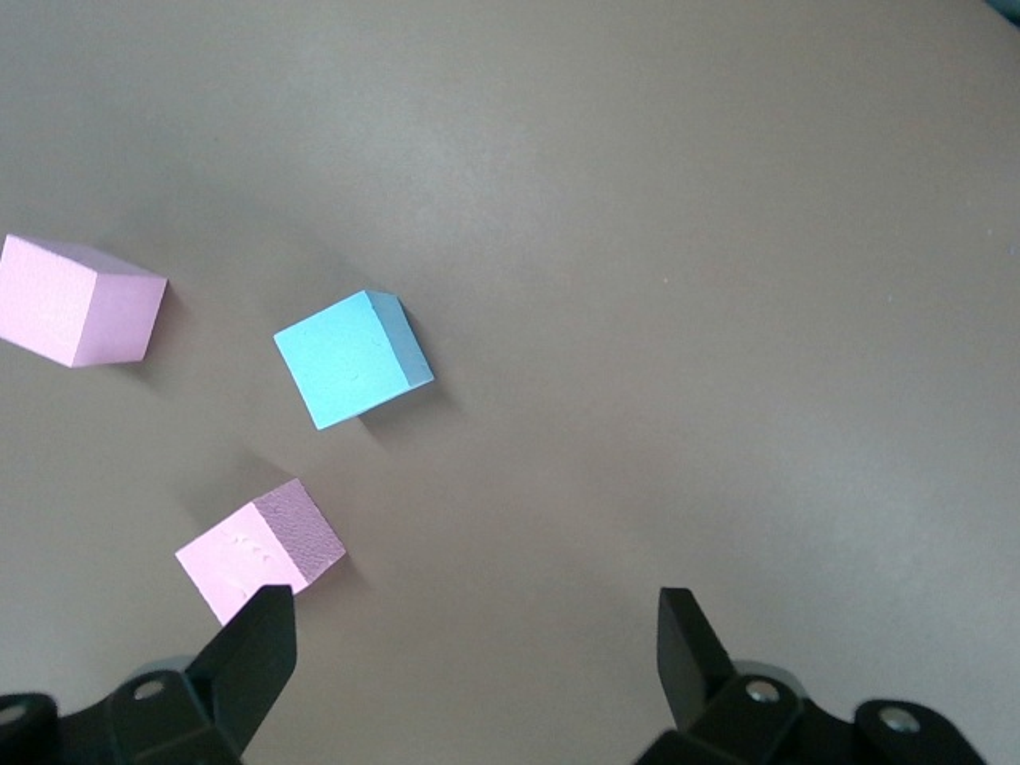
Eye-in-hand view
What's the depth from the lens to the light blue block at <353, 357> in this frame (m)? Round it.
0.34 meters
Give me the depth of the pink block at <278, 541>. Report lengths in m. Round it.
0.36 meters
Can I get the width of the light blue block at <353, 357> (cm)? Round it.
7 centimeters
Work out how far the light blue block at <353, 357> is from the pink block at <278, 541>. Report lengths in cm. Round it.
12 centimeters
